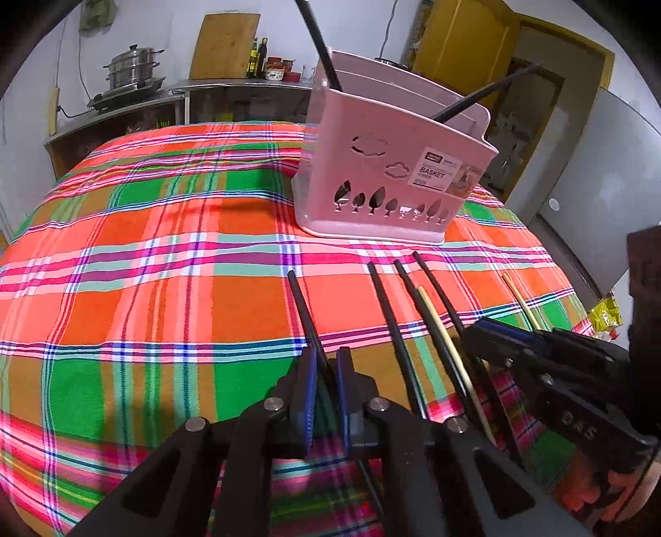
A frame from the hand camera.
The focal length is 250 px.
- distance camera to point x=250, y=133 (cm): 34
- point x=318, y=184 distance from viewpoint (cm): 17
- d(point x=243, y=367, point x=497, y=139) (cm): 405
- deeper object, point x=486, y=267 vs point x=243, y=367: point x=486, y=267
- distance camera to point x=497, y=139 (cm): 252
- point x=193, y=206 depth (from camera) (cm): 18
- measured distance point x=318, y=184 to point x=486, y=267 (cm): 18
